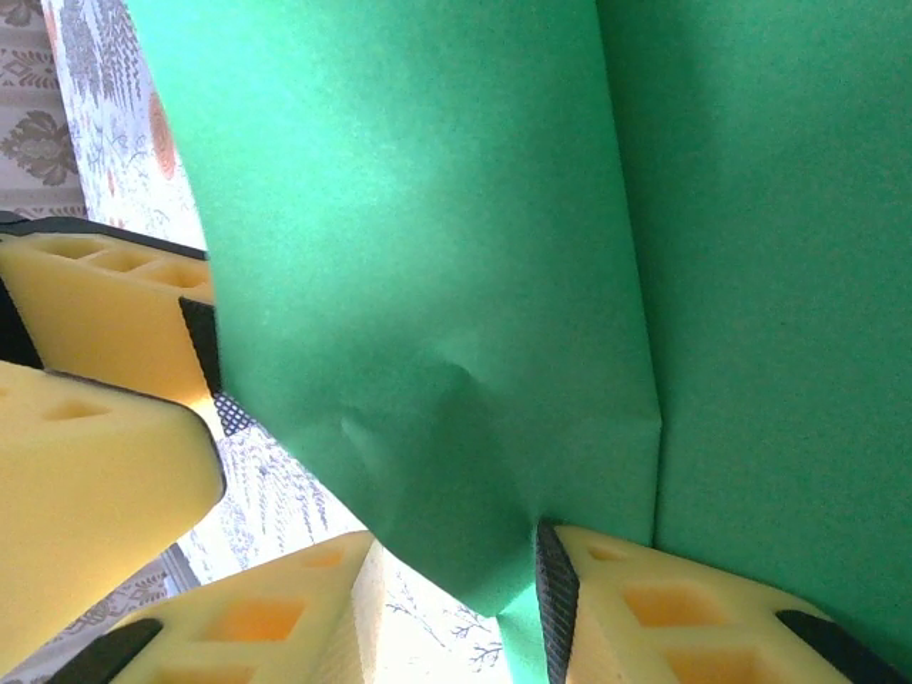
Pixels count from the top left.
the green paper at pixel (x=764, y=113) from gripper fingertips:
3.0 in
gripper line-up move for the bright-green paper at pixel (x=403, y=164):
Left by 0.3 in and up by 2.5 in
